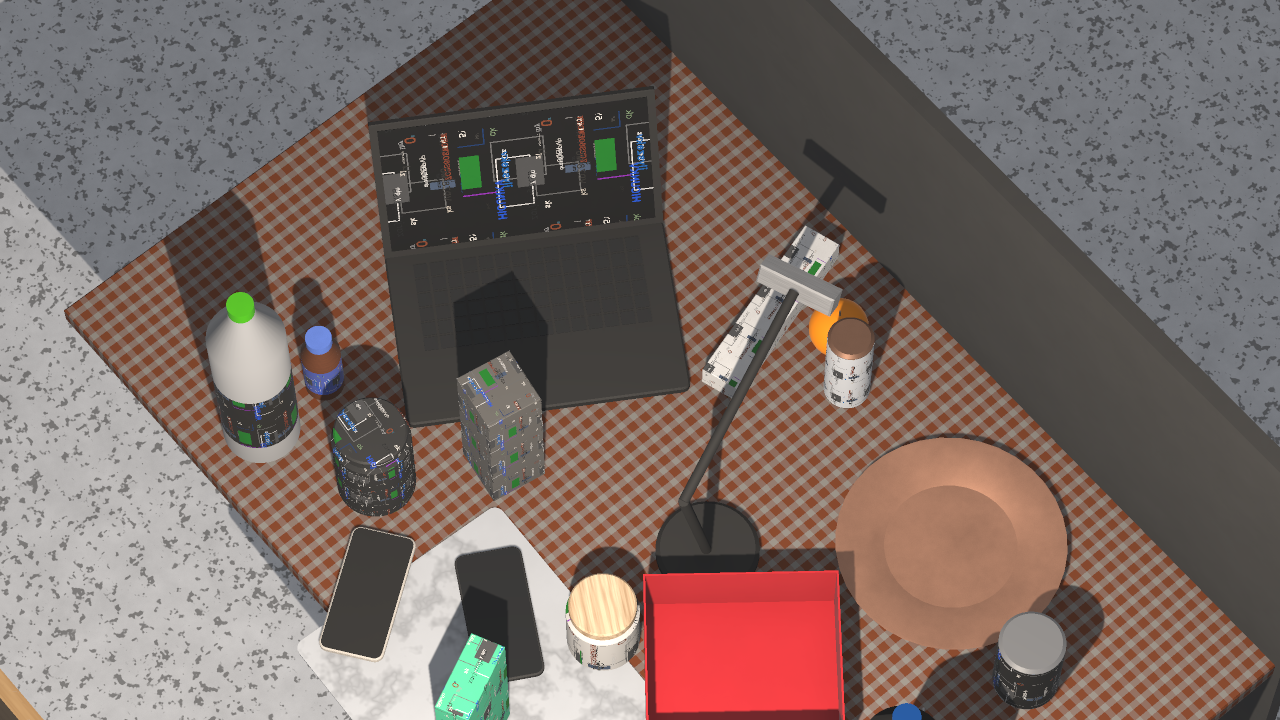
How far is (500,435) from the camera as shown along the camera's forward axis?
16.512ft

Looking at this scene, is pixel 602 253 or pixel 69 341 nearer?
pixel 602 253

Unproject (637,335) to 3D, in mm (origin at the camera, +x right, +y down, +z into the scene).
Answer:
(-3, -28, 5252)

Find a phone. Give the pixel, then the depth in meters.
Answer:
(501,607), 5.104 meters

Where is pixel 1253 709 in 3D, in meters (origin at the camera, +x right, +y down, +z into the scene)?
(0.699, 0.398, 5.220)

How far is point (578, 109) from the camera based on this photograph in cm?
518.6

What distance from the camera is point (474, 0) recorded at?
250.17 inches

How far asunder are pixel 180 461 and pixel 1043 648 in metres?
1.506

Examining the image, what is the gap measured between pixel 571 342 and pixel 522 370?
66 millimetres

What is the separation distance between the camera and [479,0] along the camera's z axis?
6.354 m

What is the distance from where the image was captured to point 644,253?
5.299 metres

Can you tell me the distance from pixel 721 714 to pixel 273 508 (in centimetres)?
56.4

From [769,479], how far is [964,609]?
0.270 metres

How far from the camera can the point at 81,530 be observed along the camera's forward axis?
6.000 m

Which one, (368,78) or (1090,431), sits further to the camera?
(368,78)

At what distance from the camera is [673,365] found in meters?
5.235

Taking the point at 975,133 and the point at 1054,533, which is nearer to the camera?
the point at 1054,533

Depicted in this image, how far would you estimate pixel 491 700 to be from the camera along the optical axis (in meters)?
4.925

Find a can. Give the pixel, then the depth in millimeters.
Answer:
(848,362), 5113 millimeters
